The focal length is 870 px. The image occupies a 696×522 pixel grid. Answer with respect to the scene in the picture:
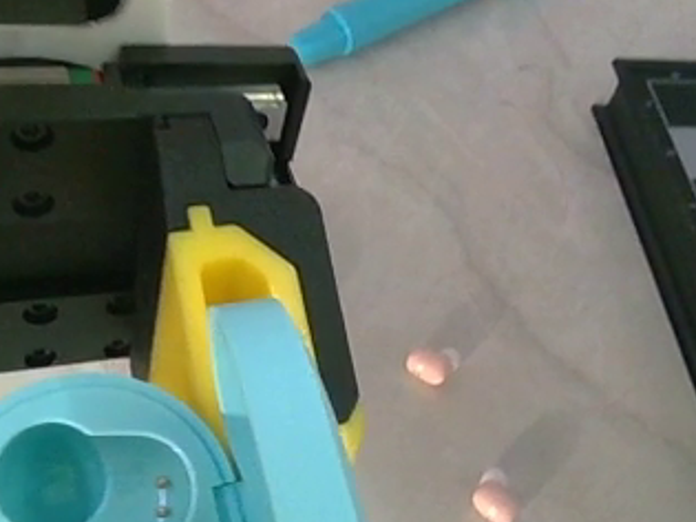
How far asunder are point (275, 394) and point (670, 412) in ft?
1.325

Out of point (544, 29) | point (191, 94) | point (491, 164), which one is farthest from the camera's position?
point (544, 29)

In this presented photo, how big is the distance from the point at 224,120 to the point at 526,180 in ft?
1.316

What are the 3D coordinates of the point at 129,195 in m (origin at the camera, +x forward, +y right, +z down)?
(0.158, -0.040, -0.012)

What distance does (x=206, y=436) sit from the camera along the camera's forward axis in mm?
114

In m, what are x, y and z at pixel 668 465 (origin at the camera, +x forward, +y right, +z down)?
(0.426, 0.157, 0.100)

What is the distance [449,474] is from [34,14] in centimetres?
33.2

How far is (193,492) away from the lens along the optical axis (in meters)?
0.112

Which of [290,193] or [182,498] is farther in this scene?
[290,193]

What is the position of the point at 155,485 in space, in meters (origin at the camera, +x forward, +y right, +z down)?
(0.112, -0.025, 0.029)

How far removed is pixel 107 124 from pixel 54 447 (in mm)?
58

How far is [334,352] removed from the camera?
0.435 feet

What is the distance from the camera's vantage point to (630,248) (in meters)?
0.507

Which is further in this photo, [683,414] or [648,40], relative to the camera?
[648,40]

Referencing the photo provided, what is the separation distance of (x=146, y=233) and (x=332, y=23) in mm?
428

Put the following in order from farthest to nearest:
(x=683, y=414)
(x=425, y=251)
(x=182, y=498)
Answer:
(x=425, y=251) > (x=683, y=414) > (x=182, y=498)

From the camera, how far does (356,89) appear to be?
559mm

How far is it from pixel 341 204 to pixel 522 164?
120mm

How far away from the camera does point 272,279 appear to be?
5.26 inches

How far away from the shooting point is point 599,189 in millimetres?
533

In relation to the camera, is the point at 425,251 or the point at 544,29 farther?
the point at 544,29

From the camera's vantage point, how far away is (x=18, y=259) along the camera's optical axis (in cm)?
16.1

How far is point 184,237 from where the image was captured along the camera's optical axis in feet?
0.433
